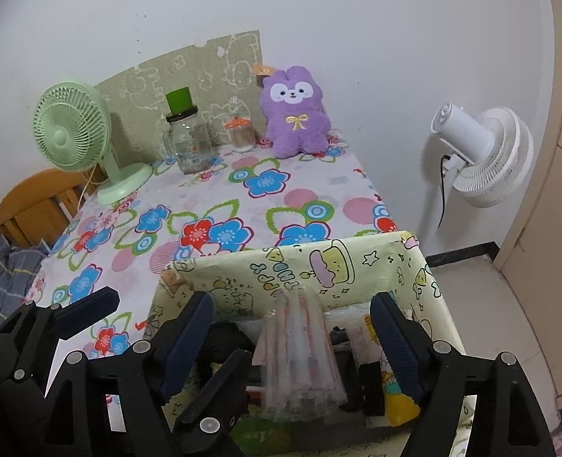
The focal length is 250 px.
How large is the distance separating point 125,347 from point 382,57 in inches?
29.96

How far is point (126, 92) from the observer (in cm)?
51.2

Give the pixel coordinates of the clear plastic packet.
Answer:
(299,355)

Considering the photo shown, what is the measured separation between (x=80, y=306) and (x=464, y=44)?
0.91 metres

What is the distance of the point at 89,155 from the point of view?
1.353ft

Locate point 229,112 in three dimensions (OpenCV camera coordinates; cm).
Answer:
(-13.2, -29.3, 58.7)

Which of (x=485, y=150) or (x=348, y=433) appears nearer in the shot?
(x=348, y=433)

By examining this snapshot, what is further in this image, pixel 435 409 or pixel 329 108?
pixel 329 108

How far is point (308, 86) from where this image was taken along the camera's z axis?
48.4cm

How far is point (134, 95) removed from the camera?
52.3 cm

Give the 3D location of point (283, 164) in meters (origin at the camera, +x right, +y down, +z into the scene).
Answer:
(0.005, -0.127, 0.494)

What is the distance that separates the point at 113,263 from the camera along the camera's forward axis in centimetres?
35.0

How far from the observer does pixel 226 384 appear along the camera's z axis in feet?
0.27

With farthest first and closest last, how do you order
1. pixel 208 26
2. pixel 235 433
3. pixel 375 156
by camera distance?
pixel 375 156 → pixel 208 26 → pixel 235 433

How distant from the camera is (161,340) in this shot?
77mm

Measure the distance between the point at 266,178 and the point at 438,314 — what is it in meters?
0.39

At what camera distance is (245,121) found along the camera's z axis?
0.52m

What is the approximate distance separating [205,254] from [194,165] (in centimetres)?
26.6
